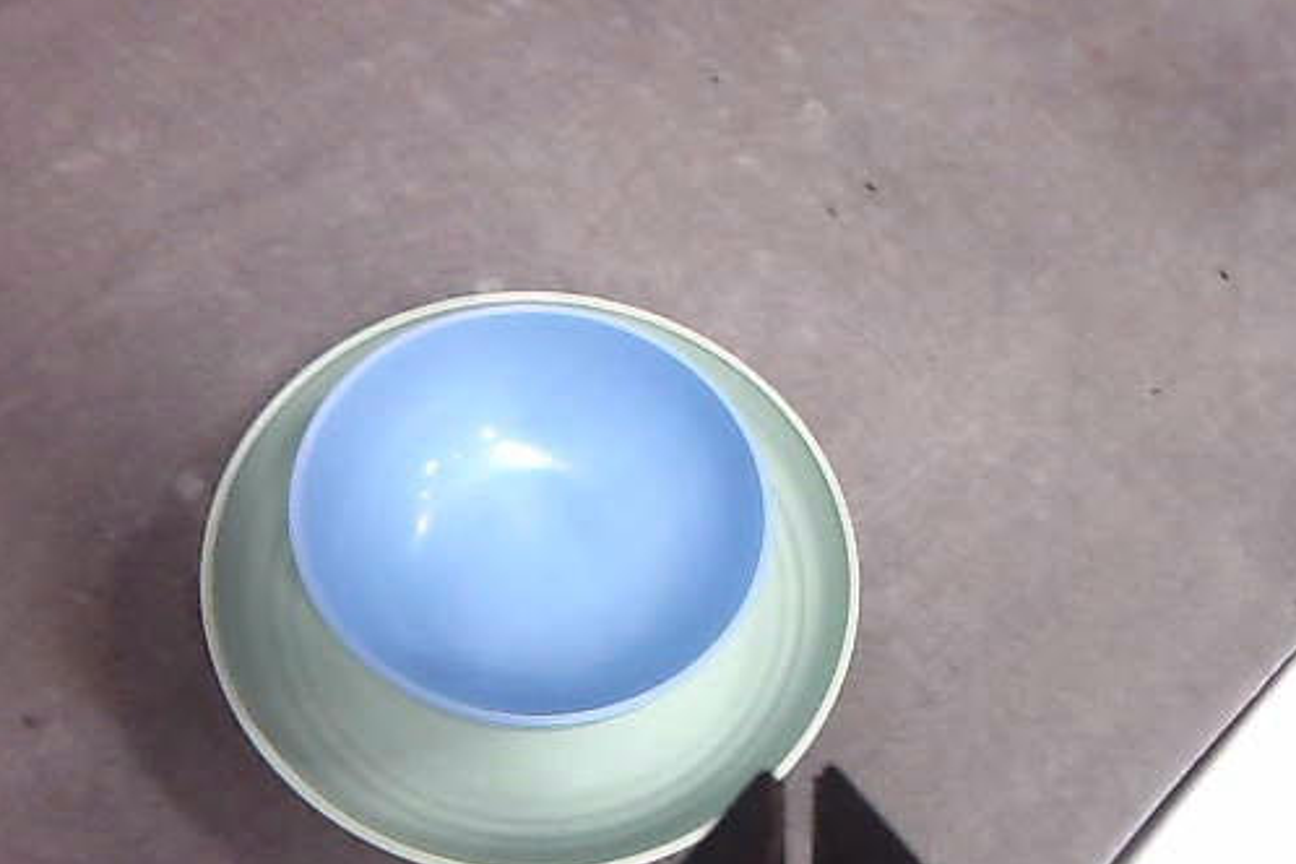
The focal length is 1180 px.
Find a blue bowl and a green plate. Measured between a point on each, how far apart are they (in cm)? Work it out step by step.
Blue bowl: pixel (529, 487), depth ≈ 39.0 cm
Green plate: pixel (448, 792), depth ≈ 35.4 cm
Gap in the image plane ≈ 9.3 cm
Depth gap = 39.0 − 35.4 = 3.6 cm
Total distance = √(gap in the image plane² + depth gap²) = √(9.3² + 3.6²) = 10.0 cm
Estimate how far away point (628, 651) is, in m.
0.367
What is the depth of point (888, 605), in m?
0.420
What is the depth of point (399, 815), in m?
0.343
